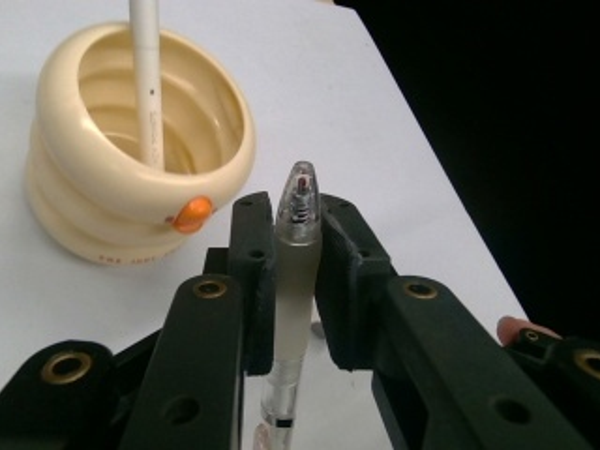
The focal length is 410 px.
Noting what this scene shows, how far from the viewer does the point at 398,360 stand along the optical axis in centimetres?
7.5

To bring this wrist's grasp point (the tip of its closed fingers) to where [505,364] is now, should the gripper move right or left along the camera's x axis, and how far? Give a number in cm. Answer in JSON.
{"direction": "right", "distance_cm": 3.0}

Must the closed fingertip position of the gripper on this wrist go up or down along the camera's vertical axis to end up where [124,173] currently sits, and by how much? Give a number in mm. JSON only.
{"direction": "up", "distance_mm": 22}

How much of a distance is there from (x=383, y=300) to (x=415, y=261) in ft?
1.120

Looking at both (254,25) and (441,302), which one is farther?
(254,25)

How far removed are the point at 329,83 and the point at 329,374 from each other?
0.959ft

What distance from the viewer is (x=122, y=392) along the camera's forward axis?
6.4cm

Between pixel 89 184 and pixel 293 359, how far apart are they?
105 mm

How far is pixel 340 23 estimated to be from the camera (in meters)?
0.498

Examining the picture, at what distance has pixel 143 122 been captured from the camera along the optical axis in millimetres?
196

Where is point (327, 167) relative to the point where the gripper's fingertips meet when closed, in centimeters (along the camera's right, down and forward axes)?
(2.5, -5.5, 26.9)

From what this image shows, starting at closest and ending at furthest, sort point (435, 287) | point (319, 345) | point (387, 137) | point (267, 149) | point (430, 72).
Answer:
point (435, 287) < point (319, 345) < point (267, 149) < point (387, 137) < point (430, 72)

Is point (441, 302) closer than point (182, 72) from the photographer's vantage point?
Yes

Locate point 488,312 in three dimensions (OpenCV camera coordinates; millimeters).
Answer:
(197, 92, 446)

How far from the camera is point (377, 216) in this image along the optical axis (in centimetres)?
39.7

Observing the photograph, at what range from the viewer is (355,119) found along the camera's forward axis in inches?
17.27

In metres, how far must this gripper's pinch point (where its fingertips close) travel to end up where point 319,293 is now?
0.018

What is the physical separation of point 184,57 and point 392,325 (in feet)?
0.595

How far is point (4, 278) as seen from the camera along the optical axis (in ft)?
0.637

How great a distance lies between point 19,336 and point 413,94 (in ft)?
2.561

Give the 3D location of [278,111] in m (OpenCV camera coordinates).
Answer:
(-0.020, -0.103, 0.369)

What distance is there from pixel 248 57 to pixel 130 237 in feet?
0.817

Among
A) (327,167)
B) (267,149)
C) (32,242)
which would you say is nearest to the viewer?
(32,242)

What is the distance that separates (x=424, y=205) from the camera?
1.486ft

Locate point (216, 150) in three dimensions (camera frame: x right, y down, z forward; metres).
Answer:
(-0.047, -0.041, 0.224)

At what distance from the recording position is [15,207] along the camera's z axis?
8.26 inches

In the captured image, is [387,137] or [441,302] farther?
[387,137]
